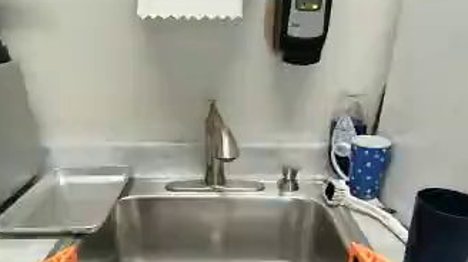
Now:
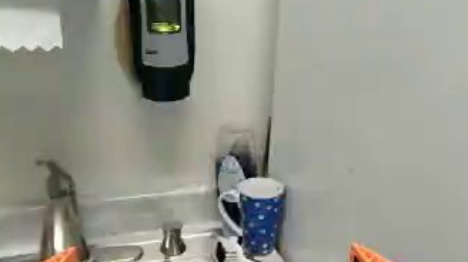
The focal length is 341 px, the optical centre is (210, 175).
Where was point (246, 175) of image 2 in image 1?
[357, 133]
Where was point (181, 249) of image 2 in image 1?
[295, 188]
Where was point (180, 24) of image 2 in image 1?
[320, 4]
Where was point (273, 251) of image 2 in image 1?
[375, 197]
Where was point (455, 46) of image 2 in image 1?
out of view
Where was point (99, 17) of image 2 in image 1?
[256, 0]
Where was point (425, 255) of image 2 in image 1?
out of view
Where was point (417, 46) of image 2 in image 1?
out of view
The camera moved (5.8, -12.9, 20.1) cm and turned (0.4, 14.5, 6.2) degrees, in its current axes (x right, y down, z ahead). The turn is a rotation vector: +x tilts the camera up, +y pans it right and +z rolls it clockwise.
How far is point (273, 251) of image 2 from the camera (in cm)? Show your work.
Match in image 1: (375, 197)
Lens distortion: small
With the camera's turn undone = (375, 197) rotated by (-0.4, -14.5, -6.2) degrees = (280, 185)
Parallax in y = 185 - 251 = -66 px
Pixels from centre = 185 - 175 = 10 px
Depth = (focal length * move down - pixels from centre * move ahead) / parallax = (341 * (-12.9) - 10 * 20.1) / (-66) = (-4398.9 - 201) / (-66) = -4599.9 / (-66) = 69.7 cm
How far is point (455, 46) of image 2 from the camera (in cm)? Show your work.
Match in image 1: out of view, so can't triangulate
Depth by eye ≈ 29.1 cm
